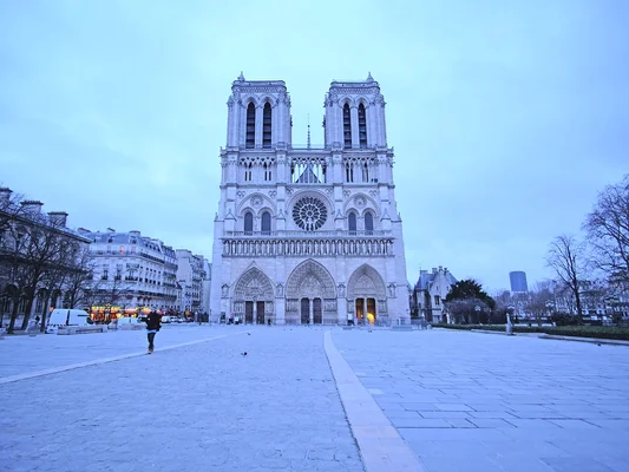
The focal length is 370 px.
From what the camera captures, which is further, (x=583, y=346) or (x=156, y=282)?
(x=156, y=282)

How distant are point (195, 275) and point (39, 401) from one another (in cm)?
7485

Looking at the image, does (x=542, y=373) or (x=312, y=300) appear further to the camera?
(x=312, y=300)

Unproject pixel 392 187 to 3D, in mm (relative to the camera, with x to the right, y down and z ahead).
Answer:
(10168, -6444, 48978)

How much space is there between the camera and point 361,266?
45.7m

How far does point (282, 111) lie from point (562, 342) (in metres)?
43.5

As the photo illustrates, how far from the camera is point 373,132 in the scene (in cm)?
5108

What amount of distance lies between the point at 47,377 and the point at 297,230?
133 ft

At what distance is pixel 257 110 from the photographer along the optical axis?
51.4 meters

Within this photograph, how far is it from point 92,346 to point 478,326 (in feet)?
91.1

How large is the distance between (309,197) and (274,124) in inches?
444

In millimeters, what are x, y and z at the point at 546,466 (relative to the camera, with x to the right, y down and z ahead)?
(1763, 1750, 2869)

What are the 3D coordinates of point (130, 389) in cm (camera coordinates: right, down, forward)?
(-286, 239, 571)

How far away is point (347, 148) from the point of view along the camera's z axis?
5181cm

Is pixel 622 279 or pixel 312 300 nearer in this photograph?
pixel 622 279

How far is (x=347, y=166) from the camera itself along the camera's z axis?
50.6m

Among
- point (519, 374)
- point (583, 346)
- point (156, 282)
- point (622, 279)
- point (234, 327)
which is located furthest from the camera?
point (156, 282)

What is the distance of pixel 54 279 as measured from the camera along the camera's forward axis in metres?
26.1

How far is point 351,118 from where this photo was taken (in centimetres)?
5241

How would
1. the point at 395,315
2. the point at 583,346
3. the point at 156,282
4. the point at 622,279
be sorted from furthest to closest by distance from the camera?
the point at 156,282, the point at 395,315, the point at 622,279, the point at 583,346

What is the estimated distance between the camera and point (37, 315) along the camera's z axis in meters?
34.4

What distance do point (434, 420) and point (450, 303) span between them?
1827 inches

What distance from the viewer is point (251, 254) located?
4548 cm
